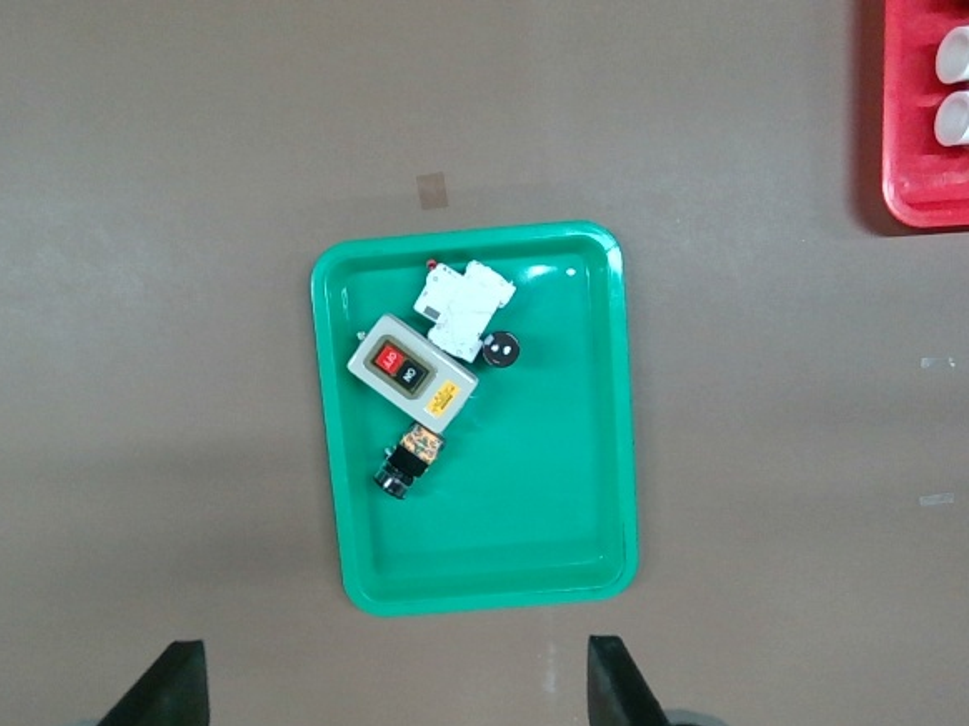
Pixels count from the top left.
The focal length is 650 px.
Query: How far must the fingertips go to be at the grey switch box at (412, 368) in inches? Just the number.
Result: 14.8
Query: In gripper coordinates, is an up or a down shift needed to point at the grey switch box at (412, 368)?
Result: up
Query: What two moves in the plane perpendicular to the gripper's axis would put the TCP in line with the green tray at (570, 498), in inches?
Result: 5.0 right and 2.3 down
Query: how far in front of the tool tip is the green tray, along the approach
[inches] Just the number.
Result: 16.7
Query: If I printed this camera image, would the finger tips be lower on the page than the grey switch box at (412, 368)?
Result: yes
